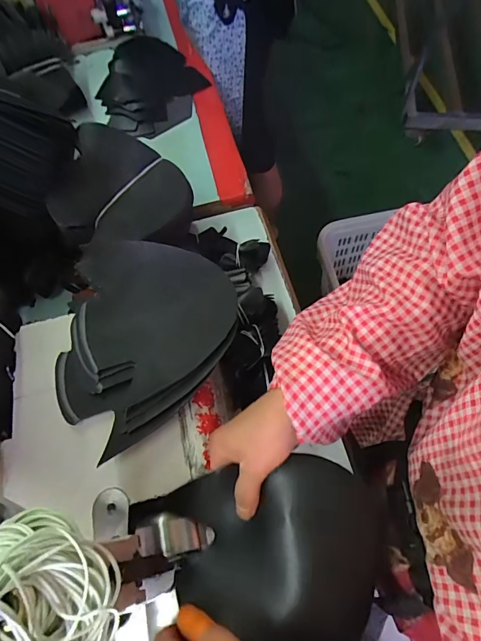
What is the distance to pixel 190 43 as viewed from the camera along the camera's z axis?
83.1 cm

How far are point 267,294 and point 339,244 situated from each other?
28.60 inches

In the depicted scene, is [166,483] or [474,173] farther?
[166,483]

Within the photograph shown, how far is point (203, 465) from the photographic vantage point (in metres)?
0.387

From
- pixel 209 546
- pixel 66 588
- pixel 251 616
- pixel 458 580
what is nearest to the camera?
pixel 66 588

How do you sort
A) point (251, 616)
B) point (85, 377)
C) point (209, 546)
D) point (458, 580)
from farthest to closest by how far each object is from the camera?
point (85, 377), point (209, 546), point (251, 616), point (458, 580)

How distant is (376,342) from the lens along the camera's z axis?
34.0 cm

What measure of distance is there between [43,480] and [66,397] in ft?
0.268

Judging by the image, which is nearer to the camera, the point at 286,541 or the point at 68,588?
the point at 68,588

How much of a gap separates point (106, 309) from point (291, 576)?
0.316 metres

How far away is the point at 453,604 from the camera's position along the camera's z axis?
279 mm

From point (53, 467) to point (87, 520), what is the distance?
0.064 m

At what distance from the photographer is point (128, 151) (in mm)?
567

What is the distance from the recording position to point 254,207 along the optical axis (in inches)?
26.94

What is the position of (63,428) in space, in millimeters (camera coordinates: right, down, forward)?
(-182, 111, 413)

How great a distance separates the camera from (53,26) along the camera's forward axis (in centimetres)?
78.9

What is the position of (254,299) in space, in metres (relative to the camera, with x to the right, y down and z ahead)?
(0.020, -0.028, 0.543)

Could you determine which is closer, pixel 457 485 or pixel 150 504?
pixel 457 485

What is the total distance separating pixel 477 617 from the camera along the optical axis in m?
0.264

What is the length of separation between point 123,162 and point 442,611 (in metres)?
0.598

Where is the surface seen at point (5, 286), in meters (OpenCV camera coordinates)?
(-0.357, -0.052, 0.609)

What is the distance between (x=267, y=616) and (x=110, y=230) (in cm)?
47.3

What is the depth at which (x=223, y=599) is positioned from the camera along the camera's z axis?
0.331 metres
